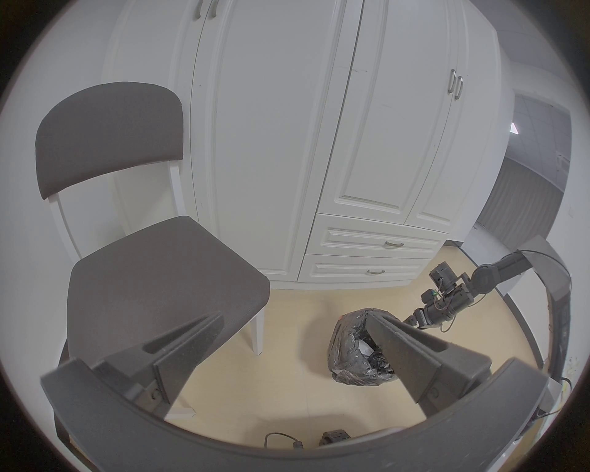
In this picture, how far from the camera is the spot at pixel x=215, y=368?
Approximately 42.9 centimetres.
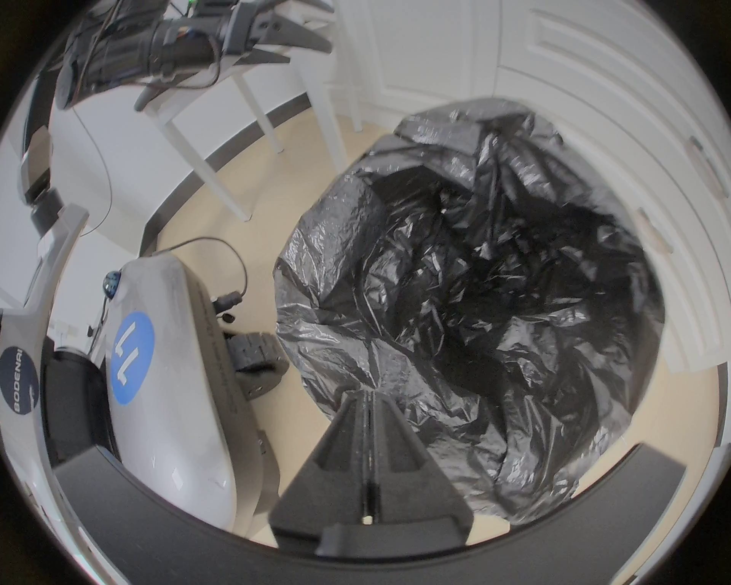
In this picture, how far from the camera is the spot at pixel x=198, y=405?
Approximately 11.7 centimetres.
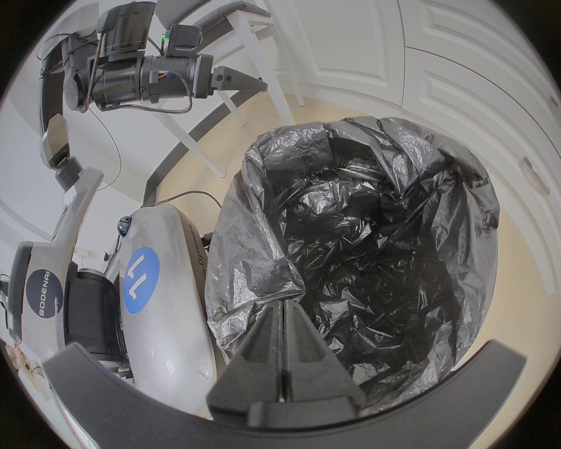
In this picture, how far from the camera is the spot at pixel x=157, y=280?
Approximately 14.7 centimetres.
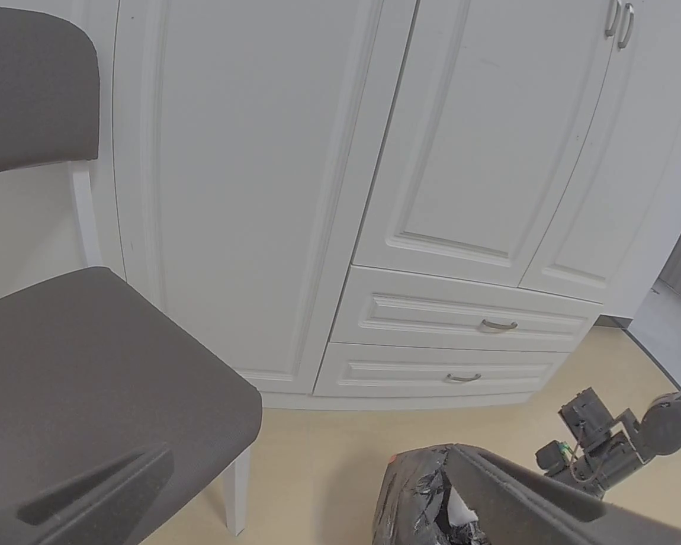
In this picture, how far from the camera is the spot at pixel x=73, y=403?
Approximately 19.5 centimetres.
